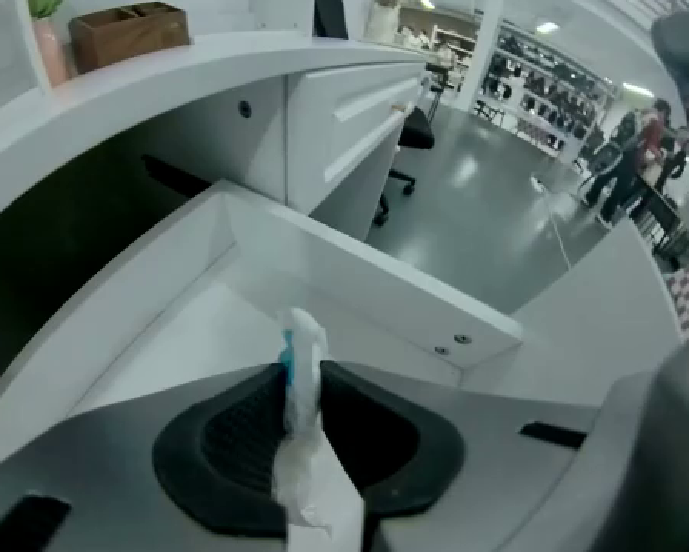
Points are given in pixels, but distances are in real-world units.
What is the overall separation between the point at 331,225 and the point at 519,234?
4.244 feet

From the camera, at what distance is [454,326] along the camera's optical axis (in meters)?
0.18

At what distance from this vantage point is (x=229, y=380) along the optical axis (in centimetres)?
7.9

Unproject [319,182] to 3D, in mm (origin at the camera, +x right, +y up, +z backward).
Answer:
(-25, 100, -232)

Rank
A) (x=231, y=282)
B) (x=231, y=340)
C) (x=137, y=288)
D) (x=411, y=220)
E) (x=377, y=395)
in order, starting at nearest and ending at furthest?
(x=377, y=395) → (x=137, y=288) → (x=231, y=340) → (x=231, y=282) → (x=411, y=220)

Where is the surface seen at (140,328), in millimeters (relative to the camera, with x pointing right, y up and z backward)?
(-189, -55, -167)

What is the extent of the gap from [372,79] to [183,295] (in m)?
0.32

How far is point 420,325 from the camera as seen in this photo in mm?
199

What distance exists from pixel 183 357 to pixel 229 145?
0.667 ft

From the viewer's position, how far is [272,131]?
15.5 cm

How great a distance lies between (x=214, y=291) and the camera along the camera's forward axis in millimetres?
214

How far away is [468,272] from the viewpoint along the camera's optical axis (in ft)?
3.71

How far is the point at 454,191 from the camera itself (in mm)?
1505

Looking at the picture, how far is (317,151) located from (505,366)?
24.0 centimetres

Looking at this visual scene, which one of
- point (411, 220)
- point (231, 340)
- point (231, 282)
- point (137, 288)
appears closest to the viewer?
point (137, 288)

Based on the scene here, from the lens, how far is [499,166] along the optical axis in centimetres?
196.7

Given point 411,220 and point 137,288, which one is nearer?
point 137,288

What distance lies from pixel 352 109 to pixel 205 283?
0.25 meters

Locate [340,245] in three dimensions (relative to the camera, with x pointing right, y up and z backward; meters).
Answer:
(-0.003, 0.024, -0.180)

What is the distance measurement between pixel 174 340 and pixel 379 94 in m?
0.39

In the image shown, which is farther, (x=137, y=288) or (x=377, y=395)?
(x=137, y=288)

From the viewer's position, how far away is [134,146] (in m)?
0.25

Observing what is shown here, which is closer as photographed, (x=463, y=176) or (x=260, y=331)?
(x=260, y=331)
